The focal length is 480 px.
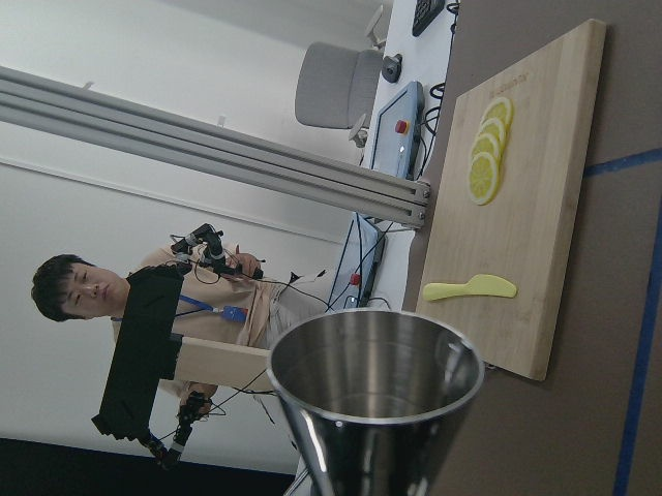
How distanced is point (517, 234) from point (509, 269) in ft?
0.116

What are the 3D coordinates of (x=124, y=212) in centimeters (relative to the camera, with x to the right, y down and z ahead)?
(-104.6, -19.4, 243.2)

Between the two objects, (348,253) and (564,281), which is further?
(348,253)

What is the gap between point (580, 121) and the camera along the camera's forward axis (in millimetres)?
426

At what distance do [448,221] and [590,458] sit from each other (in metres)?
0.319

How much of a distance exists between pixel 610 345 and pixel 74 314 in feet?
5.513

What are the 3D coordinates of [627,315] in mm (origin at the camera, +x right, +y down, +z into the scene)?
(219, 48, 355)

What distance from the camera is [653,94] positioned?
0.374 m

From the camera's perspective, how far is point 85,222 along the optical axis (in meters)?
2.380

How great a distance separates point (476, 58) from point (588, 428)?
1.648 ft

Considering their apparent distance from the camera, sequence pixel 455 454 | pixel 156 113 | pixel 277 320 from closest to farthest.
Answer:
pixel 455 454 → pixel 156 113 → pixel 277 320

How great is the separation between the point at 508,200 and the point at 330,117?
6.091 ft

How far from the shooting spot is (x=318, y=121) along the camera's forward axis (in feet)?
7.333

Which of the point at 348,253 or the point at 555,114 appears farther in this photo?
the point at 348,253

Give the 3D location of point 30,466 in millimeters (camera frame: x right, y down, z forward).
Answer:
(-1392, 1000, 2210)

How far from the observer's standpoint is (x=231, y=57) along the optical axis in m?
2.624

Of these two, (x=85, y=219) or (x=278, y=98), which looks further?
(x=278, y=98)

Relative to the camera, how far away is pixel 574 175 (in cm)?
42.3

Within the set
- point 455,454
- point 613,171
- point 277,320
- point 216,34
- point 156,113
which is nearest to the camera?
point 613,171

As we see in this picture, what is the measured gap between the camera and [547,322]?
415mm

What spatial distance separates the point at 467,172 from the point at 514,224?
5.21 inches

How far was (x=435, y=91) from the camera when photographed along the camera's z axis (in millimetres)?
864

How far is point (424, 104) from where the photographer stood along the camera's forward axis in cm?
108.2
